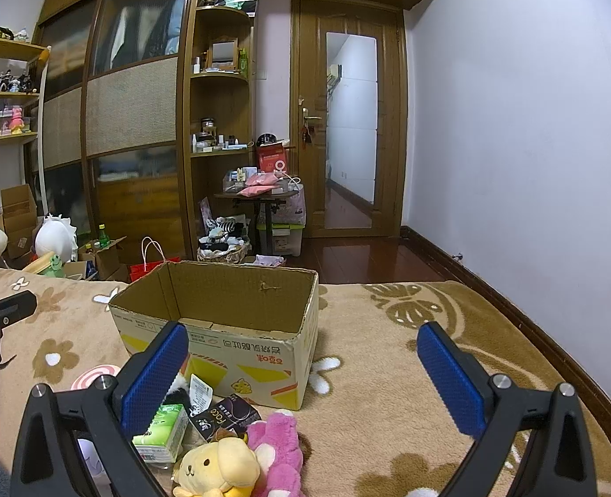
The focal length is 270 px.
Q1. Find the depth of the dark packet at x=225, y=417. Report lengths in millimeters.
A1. 230mm.

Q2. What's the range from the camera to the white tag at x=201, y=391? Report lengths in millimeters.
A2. 261mm.

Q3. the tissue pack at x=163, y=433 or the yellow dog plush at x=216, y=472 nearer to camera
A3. The yellow dog plush.

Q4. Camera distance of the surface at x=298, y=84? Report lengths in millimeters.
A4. 1704mm.

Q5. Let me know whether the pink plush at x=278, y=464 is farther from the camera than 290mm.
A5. No.

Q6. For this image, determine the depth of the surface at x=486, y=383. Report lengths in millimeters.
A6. 60mm.

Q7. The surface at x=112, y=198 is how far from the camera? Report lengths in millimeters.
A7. 1345mm.

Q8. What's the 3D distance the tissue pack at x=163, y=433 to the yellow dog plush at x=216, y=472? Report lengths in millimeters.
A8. 84mm.

